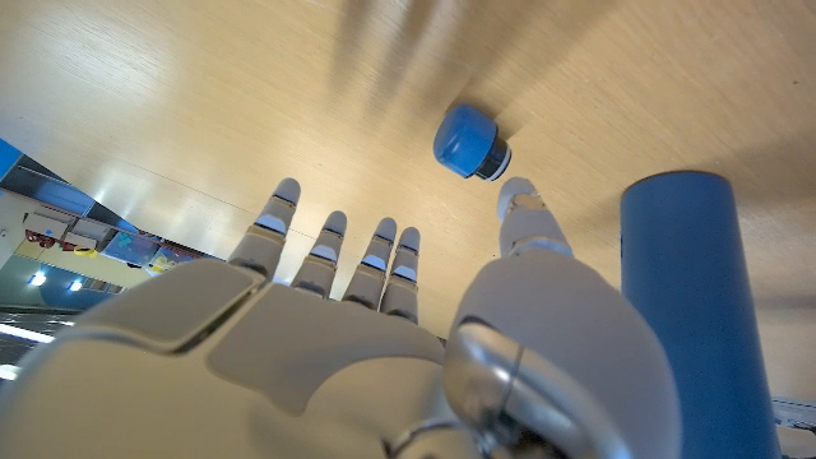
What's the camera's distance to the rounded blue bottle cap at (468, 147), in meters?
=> I'd estimate 0.211 meters.
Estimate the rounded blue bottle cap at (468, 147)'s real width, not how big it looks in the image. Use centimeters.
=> Maybe 6.0 centimeters.
